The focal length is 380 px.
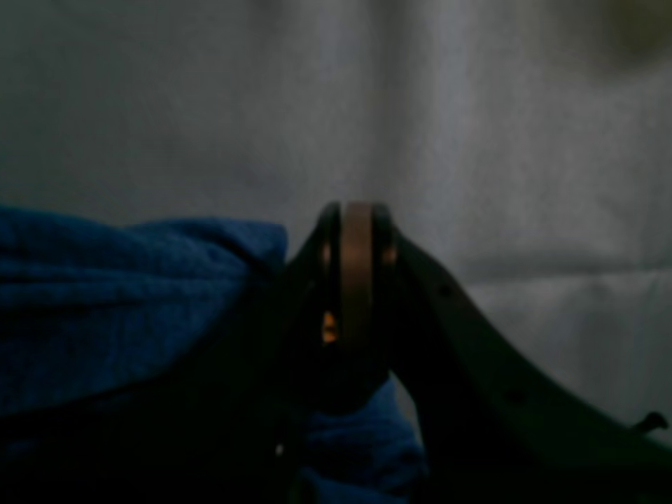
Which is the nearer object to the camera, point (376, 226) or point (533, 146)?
point (376, 226)

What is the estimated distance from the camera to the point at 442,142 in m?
0.144

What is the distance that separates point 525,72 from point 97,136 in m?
0.154

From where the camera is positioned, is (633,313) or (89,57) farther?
(633,313)

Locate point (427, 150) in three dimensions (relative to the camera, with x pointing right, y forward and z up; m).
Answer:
(0.035, 0.143, 0.039)

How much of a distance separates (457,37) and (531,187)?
0.067 meters

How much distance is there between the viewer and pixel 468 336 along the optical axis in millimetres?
68

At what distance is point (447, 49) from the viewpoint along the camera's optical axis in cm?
13.9

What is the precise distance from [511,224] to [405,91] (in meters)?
0.070

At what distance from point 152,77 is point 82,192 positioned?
0.040 meters

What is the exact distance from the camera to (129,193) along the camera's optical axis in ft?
0.405

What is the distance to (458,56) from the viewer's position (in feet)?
0.462

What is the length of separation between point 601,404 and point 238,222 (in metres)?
0.194

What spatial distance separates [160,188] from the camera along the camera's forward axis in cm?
12.5

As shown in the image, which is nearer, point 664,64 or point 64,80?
point 64,80

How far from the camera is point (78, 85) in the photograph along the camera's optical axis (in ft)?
0.383

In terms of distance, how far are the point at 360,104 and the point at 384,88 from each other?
0.011 metres

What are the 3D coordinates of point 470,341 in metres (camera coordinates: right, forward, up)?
(0.024, 0.067, -0.016)

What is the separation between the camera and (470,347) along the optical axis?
65 mm

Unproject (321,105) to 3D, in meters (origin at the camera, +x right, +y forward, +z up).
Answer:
(-0.005, 0.132, 0.050)

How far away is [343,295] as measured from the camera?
0.306ft
